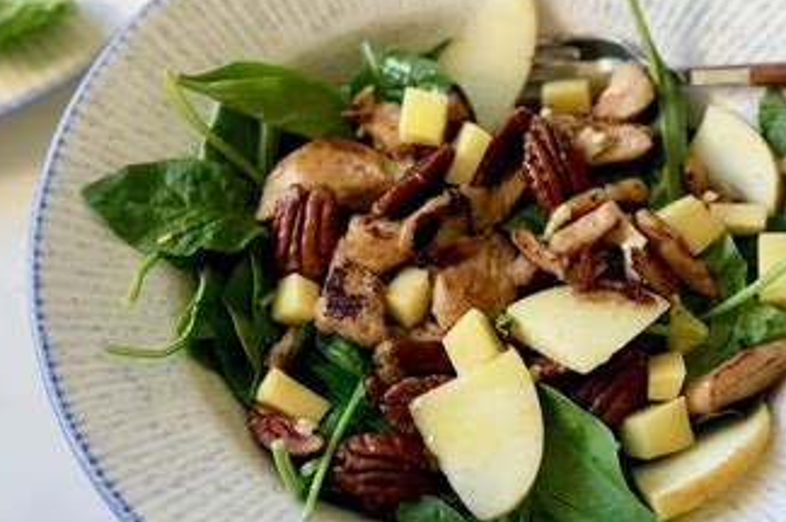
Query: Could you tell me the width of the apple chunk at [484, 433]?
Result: 3.1 centimetres
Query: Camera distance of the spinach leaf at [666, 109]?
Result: 62.3 centimetres
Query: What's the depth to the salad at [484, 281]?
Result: 59.8 centimetres
